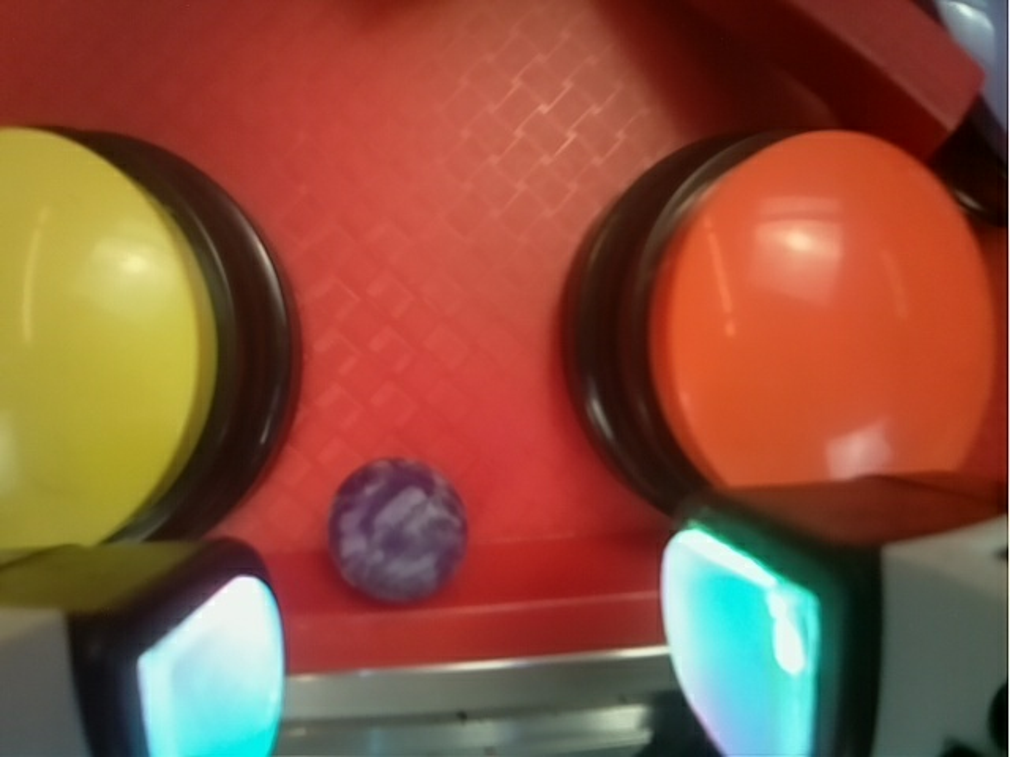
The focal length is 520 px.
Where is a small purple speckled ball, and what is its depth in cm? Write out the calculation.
Pixel: (396, 530)
Endpoints: (397, 459), (397, 603)
Size in the image = 603 - 459 = 144 px
Physical size ~ 2.5 cm
Depth = focal length * physical size / size in the image = 520 * 2.5 / 144 = 9.0 cm
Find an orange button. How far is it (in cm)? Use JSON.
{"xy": [821, 308], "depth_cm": 8.4}
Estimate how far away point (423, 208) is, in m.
0.110
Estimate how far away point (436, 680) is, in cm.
9.9
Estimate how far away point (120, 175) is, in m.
0.070
